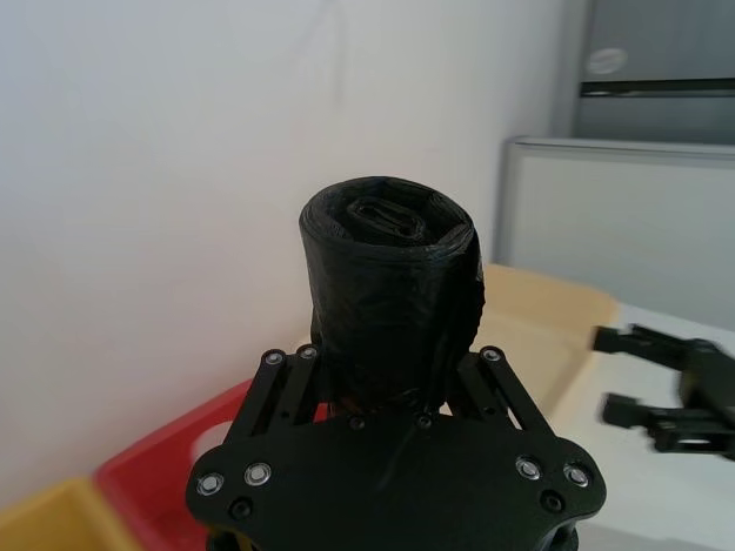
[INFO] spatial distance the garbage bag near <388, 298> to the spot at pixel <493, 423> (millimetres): 45
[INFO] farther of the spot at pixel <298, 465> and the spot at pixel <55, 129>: spot at pixel <55, 129>
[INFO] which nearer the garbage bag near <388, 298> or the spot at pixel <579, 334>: garbage bag near <388, 298>
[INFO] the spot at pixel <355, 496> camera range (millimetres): 94
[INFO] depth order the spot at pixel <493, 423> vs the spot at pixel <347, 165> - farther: spot at pixel <347, 165>
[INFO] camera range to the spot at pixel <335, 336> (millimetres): 137
